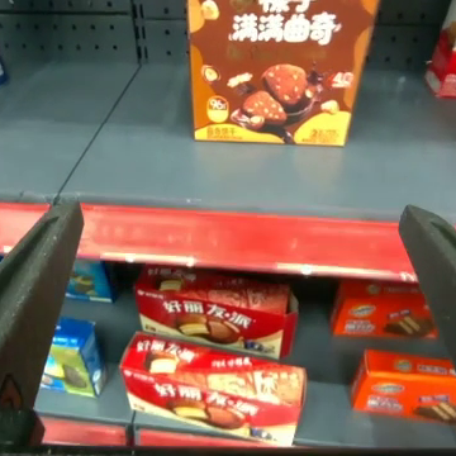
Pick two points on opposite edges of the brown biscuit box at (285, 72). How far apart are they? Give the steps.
True span ≈ 13.3 cm
Opposite edges: (191, 72), (361, 72)
Apparent span = 361 - 191 = 170 px
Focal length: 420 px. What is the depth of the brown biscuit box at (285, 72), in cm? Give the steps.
Depth = focal length · true span / apparent span = 420 · 13.3 / 170 = 32.9 cm
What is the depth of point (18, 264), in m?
0.095
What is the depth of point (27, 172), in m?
0.342
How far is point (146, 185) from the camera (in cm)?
32.6
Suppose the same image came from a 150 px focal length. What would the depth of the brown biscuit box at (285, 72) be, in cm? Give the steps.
Depth = focal length · true span / apparent span = 150 · 13.3 / 170 = 11.7 cm
